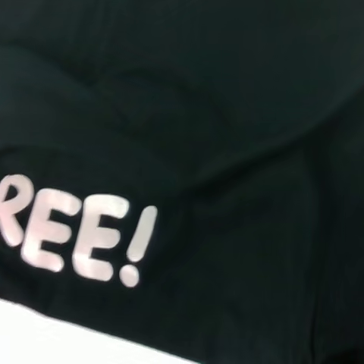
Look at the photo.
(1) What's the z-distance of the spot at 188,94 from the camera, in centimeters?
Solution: 29 cm
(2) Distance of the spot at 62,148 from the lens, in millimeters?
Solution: 342 mm
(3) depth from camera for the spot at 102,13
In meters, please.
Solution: 0.34 m
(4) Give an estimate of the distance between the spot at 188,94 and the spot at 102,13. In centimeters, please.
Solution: 10 cm
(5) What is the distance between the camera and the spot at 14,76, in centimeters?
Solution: 38 cm
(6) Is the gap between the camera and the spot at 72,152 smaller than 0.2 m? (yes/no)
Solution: no
